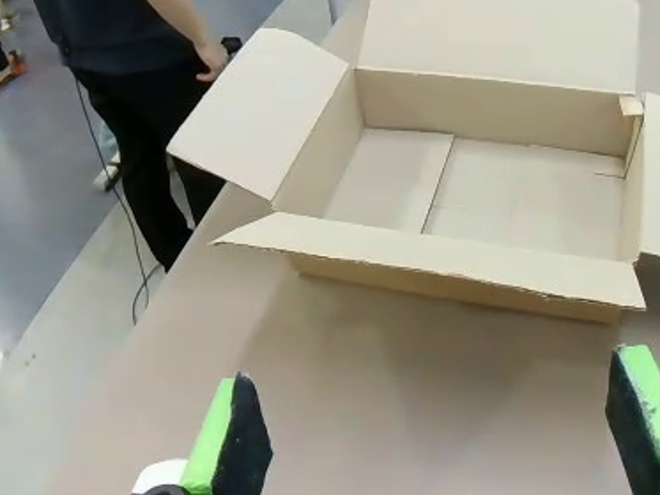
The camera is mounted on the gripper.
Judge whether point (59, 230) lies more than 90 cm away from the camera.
Yes

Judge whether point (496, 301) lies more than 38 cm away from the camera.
Yes

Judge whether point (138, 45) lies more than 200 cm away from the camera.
No

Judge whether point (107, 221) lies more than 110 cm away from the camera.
Yes

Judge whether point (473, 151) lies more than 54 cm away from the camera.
Yes

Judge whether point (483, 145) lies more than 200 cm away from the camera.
No

